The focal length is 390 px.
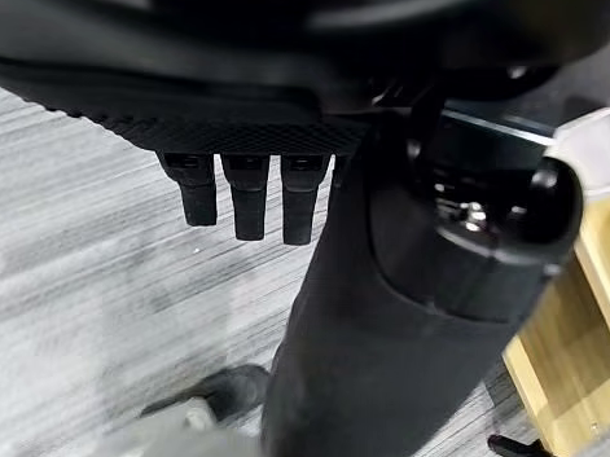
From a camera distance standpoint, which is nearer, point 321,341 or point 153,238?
point 321,341

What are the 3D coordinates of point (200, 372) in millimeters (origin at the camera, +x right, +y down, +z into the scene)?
(-147, 202, 552)

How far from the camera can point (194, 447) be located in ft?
0.58

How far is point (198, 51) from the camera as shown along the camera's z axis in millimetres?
51

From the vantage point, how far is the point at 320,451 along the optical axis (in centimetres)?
9.2

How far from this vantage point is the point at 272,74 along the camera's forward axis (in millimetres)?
54

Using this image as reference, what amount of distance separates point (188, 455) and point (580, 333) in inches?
26.38

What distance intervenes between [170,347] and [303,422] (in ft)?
1.65

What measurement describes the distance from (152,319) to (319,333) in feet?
1.70

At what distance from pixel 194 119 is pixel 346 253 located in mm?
34

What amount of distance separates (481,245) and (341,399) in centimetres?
4.5

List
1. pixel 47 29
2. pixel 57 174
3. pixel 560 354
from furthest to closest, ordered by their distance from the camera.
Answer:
1. pixel 560 354
2. pixel 57 174
3. pixel 47 29

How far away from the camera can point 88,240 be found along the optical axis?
0.53 metres

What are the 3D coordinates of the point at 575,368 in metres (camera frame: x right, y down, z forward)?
(0.415, 0.214, 0.627)

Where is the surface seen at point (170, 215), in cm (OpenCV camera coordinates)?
(-19.3, -1.9, 56.0)

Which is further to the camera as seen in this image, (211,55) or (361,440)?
(361,440)

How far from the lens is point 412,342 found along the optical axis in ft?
0.23

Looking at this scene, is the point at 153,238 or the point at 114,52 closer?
the point at 114,52

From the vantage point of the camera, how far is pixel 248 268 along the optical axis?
1.925ft

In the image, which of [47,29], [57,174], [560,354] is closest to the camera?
[47,29]

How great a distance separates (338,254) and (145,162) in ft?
1.80

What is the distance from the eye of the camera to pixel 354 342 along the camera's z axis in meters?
0.07

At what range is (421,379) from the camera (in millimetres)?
73
